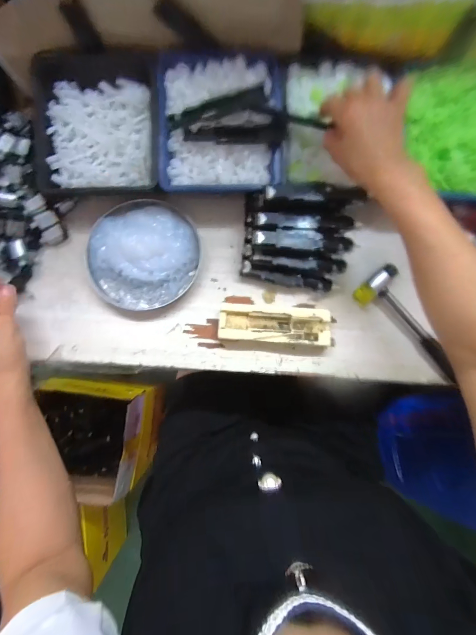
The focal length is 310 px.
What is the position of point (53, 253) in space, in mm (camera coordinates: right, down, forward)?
(-245, -85, 407)

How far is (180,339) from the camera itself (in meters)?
0.395

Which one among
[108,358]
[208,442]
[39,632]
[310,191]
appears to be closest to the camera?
[39,632]

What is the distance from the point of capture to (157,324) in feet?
1.306

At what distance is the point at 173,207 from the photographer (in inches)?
15.96

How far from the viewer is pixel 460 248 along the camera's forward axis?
10.57 inches

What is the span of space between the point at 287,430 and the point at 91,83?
0.545 meters

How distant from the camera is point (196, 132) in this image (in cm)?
37.6

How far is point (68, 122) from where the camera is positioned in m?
0.377

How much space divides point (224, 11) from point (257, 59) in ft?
0.183

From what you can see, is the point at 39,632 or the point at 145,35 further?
the point at 145,35

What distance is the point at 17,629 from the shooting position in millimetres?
212

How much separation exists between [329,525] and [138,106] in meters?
0.570

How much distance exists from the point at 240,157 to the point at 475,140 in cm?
29.4

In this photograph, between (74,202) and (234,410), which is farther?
(234,410)

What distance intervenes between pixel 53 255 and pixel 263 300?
11.25 inches

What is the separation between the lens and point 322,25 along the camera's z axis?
347mm

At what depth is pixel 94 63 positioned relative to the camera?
0.374m

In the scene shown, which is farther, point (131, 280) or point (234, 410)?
point (234, 410)

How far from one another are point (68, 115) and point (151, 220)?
6.30 inches

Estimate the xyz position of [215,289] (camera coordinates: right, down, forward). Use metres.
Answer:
(-0.030, -0.038, 0.407)

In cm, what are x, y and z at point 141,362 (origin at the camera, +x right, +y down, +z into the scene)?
(-12.4, 5.8, 39.2)

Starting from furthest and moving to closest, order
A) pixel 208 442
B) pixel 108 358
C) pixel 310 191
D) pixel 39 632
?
pixel 208 442 > pixel 108 358 > pixel 310 191 > pixel 39 632
